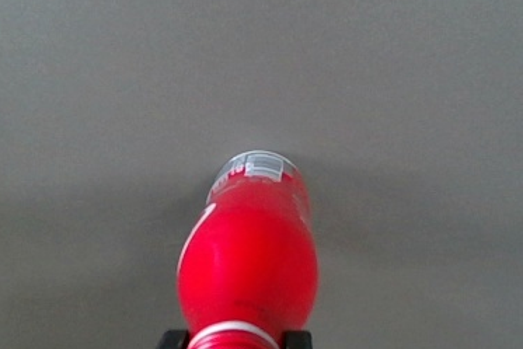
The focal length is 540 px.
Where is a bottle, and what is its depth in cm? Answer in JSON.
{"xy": [248, 267], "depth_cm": 16.1}
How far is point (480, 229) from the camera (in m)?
0.303
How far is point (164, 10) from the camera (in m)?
0.279
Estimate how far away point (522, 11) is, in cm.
27.6
